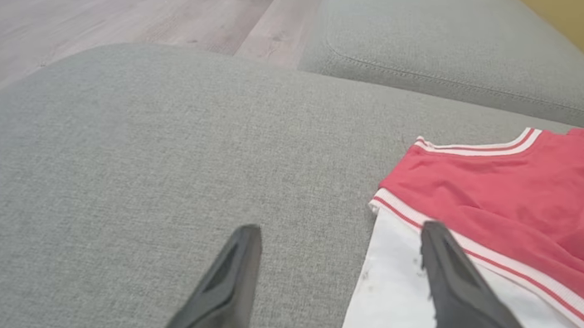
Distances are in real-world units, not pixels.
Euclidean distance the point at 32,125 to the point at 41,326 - 17.0 cm
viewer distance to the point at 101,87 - 35.0 cm
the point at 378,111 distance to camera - 36.2 cm
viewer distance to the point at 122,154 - 27.2 cm
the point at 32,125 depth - 29.7 cm
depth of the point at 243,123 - 31.4 cm
